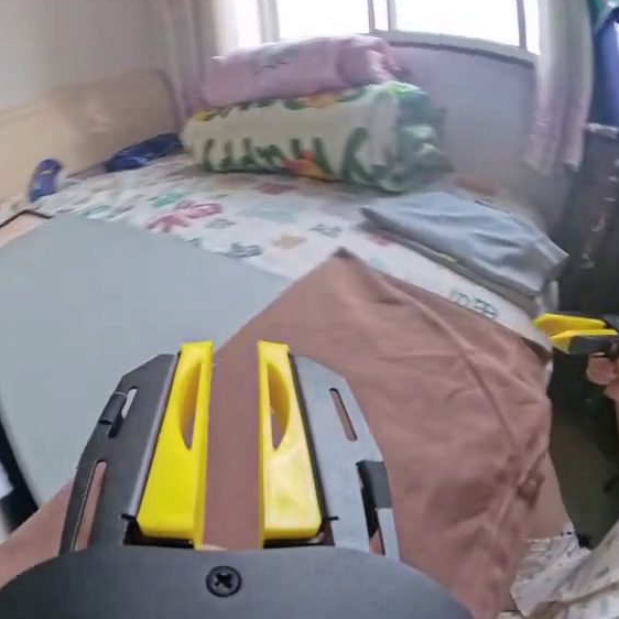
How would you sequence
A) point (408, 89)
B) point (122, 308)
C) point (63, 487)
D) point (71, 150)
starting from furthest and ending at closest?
1. point (71, 150)
2. point (408, 89)
3. point (122, 308)
4. point (63, 487)

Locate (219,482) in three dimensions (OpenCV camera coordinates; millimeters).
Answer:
(-95, 196, 303)

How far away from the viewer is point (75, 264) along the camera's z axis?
2.358 ft

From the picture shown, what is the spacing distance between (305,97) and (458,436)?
1.40m

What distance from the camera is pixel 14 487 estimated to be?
23.6 centimetres

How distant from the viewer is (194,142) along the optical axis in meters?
1.54

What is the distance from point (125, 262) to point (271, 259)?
0.39 m

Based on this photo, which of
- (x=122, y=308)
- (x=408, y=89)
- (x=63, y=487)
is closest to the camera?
(x=63, y=487)

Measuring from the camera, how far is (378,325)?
0.50 m

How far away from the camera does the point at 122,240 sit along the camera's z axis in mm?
824

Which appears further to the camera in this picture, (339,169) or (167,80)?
(167,80)

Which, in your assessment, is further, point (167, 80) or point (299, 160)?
point (167, 80)

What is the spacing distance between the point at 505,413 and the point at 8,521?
0.67 m

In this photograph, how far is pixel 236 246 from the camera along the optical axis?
2.527 ft

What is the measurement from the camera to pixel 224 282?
60.6 cm

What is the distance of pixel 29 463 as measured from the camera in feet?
0.88

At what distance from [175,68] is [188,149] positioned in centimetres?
126.9

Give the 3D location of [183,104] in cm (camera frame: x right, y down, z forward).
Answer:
(-100.5, -186.6, 226.7)

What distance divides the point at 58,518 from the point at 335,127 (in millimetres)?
1352

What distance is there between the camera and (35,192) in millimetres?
1568

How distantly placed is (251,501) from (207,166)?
1.69 m

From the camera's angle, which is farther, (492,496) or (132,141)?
(132,141)

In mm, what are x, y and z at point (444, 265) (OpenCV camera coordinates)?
(331, -108, 731)
